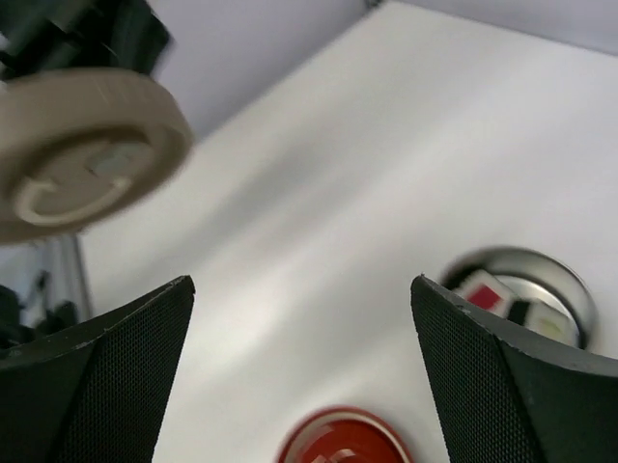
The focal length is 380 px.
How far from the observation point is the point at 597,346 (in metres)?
0.285

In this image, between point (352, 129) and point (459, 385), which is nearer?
point (459, 385)

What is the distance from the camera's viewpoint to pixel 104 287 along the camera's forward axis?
54.7 cm

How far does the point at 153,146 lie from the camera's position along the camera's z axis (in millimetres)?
175

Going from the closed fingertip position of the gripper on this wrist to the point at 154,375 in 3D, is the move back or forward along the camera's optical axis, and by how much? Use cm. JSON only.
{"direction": "back", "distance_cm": 3.6}

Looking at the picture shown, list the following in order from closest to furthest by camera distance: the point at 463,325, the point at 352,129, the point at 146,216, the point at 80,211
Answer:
1. the point at 463,325
2. the point at 80,211
3. the point at 352,129
4. the point at 146,216

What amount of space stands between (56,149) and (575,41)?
0.576 m

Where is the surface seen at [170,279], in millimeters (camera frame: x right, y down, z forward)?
(-185, 59, 504)

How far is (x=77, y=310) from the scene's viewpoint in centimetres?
53.8

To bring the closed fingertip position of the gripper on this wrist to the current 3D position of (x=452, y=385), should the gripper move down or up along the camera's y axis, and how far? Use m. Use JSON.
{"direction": "down", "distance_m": 0.023}

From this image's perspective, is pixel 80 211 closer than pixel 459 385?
No

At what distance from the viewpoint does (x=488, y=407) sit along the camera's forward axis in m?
0.088

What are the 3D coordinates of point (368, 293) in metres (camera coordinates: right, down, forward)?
(0.060, 0.060, 0.383)

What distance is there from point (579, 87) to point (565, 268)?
265 mm

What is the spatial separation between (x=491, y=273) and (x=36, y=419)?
1.078 feet

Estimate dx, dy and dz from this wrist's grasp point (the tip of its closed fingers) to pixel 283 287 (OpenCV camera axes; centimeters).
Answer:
(-2.5, 4.0, 27.8)

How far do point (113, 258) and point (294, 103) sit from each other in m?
0.379

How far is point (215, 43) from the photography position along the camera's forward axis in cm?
65.3

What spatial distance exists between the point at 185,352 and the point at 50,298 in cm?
30.3

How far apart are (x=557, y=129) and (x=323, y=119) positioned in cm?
30.5

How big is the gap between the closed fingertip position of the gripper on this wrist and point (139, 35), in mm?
199

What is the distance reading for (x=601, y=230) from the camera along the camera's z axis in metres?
0.331

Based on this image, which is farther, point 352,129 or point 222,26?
point 222,26

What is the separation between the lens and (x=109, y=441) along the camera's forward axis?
3.44 inches

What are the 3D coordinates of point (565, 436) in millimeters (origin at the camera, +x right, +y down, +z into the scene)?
(43, 34, 63)

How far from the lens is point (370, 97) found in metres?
0.559

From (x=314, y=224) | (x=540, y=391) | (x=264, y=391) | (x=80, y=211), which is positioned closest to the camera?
(x=540, y=391)
